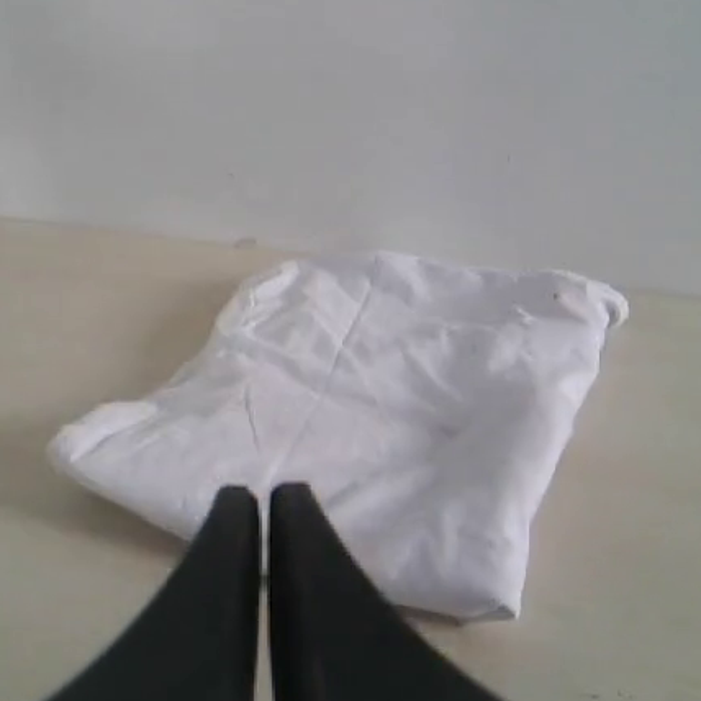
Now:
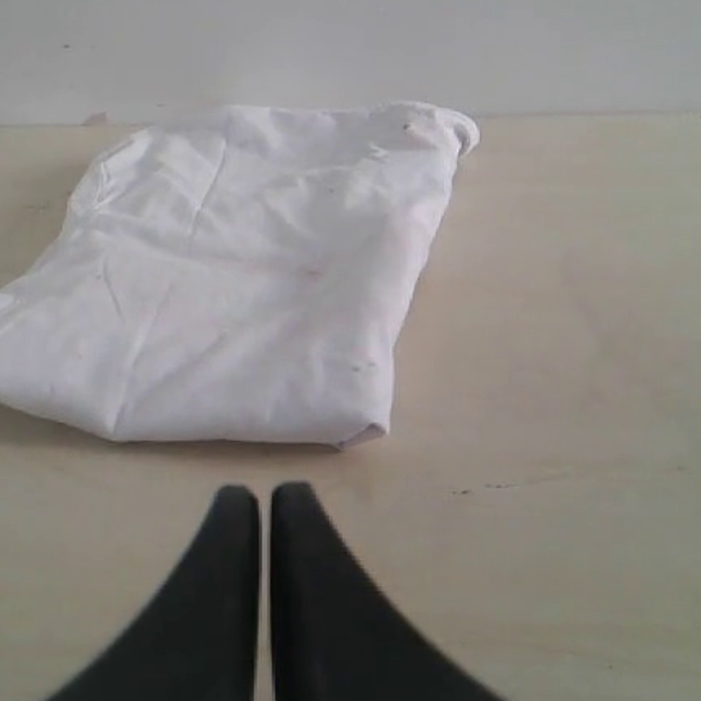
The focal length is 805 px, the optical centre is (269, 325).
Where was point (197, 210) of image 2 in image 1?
[338, 348]
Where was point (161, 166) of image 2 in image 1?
[306, 298]
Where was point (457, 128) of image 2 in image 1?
[608, 303]
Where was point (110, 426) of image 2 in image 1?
hidden
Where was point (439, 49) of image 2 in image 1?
[594, 223]
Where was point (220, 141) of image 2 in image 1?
[365, 282]
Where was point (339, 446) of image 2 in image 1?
[465, 621]
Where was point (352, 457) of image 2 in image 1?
[478, 635]
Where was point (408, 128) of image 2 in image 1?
[558, 298]
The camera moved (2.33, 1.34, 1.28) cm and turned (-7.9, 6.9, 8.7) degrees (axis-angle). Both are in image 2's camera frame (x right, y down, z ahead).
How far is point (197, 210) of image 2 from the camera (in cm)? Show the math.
Match in image 1: (338, 348)
Lens distortion: small
With the camera's turn undone = (338, 348) rotated by (7.9, -6.9, -8.7) degrees = (235, 234)
Parallax in x = 235 - 197 = 38 px
Pixels from centre = 235 - 269 = -34 px
Depth = (focal length * move right - pixels from centre * move ahead) / parallax = (805 * 2.33 - (-34) * 1.28) / 38 = (1875.65 - (-43.52)) / 38 = 1919.17 / 38 = 50.5 cm
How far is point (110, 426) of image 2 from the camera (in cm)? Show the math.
Match in image 1: hidden, so can't triangulate
Estimated depth ~ 37.1 cm
